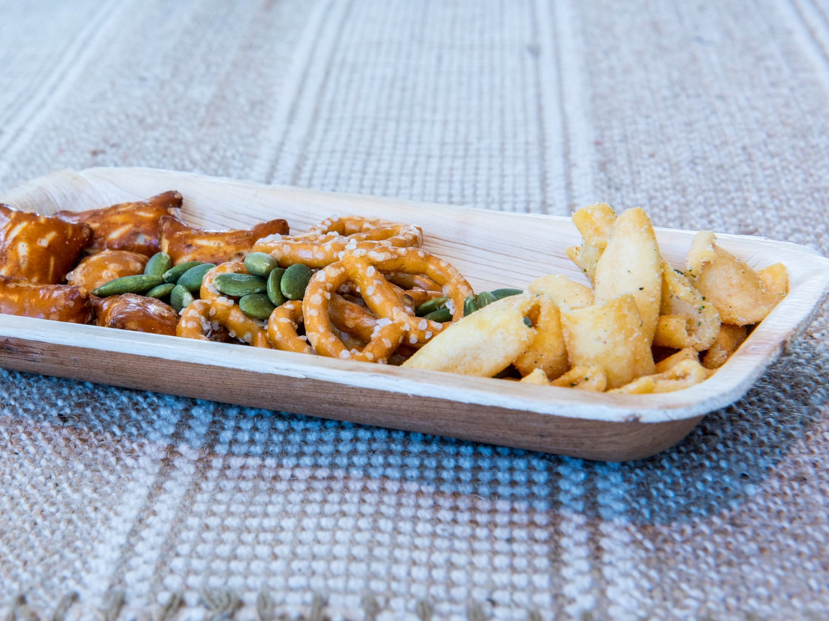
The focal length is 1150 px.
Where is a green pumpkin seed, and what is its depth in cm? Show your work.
Position in the image: (128, 285)
Edge pixels: (92, 292), (162, 279)
Apparent size = √((162 - 92)² + (292 - 279)²) = 71 px
True size ≈ 1.7 cm
Distance from the camera = focal length · true size / apparent size = 1150 · 1.7 / 71 = 27.5 cm
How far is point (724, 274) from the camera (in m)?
0.253
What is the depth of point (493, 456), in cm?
25.1
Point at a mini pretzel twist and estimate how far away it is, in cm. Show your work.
Position in the image: (338, 241)
Edge pixels: (255, 250), (419, 229)
Apparent size = √((419 - 255)² + (250 - 229)²) = 165 px
True size ≈ 4.0 cm
Distance from the camera = focal length · true size / apparent size = 1150 · 4.0 / 165 = 27.9 cm
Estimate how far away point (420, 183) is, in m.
0.370
